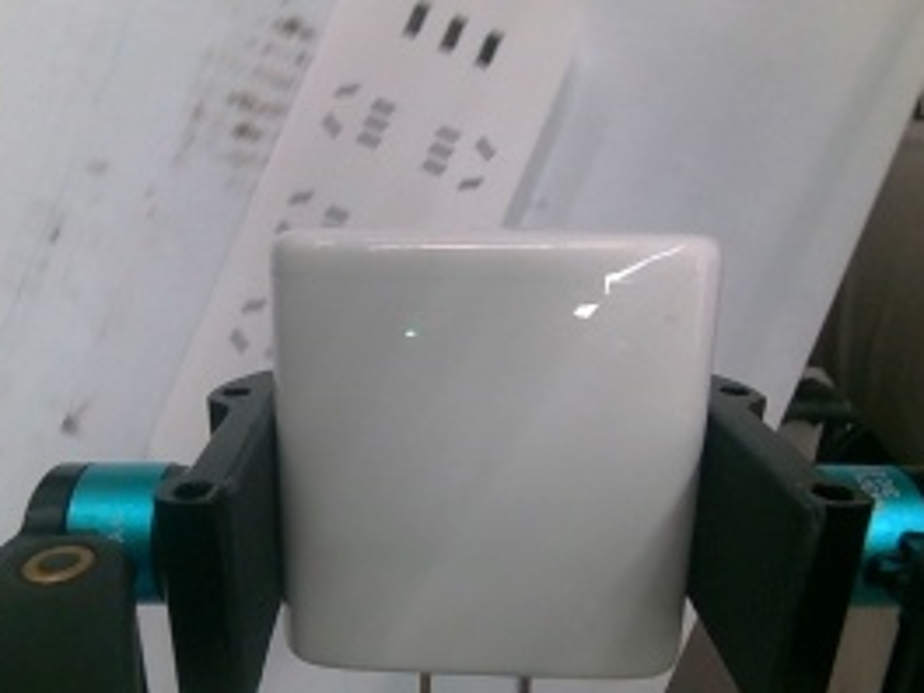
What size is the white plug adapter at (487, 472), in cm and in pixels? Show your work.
Actual size ≈ 5.4 cm
Edge pixels: (480, 670), (496, 236)
Apparent size = √((496 − 480)² + (670 − 236)²) = 434 px
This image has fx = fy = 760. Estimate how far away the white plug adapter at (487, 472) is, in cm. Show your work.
Depth = focal length × actual size / apparent size = 760 × 5.4 / 434 = 9.5 cm
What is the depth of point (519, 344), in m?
0.087
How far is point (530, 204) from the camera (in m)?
0.301
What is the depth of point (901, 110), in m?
0.299
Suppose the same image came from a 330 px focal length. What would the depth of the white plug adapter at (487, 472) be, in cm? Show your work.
Depth = focal length × actual size / apparent size = 330 × 5.4 / 434 = 4.1 cm
